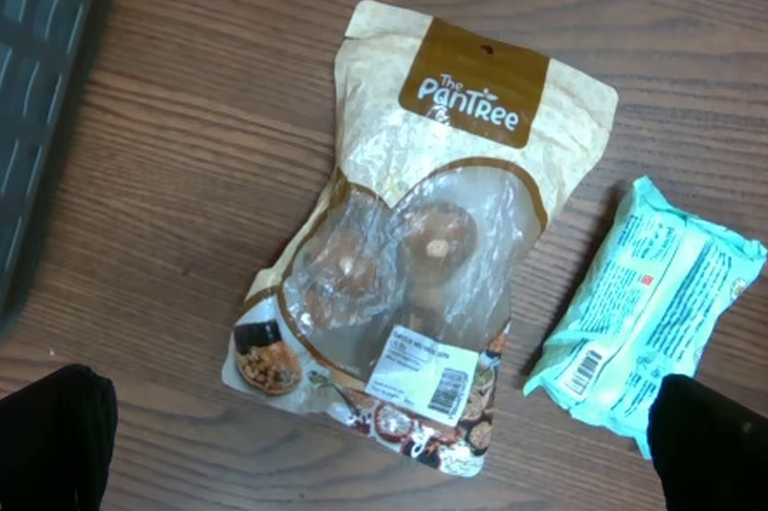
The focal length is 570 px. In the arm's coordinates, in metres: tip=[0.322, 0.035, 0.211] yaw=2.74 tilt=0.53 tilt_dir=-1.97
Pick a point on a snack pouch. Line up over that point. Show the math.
Snack pouch: pixel (416, 234)
Where the gripper would land: (375, 296)
Error right in the image ≈ 0.020 m
Error up in the image ≈ 0.030 m
Image right, in the arm's axes = (cos(yaw), sin(yaw)) = (cos(2.74), sin(2.74)) = (-0.920, 0.391)
Image up, in the arm's axes = (-sin(yaw), cos(yaw)) = (-0.391, -0.920)
Move = error right × image right + error up × image up = 0.020 × (-0.920, 0.391) + 0.030 × (-0.391, -0.920) = (-0.030, -0.020) m
Goal = tip + move = (0.322, 0.035) + (-0.030, -0.020) = (0.292, 0.015) m
Distance to move = √((-0.030)² + (-0.020)²) = 0.036 m
Lined up before the move (within 0.02 m)? 0.036 ≥ 0.02, so no
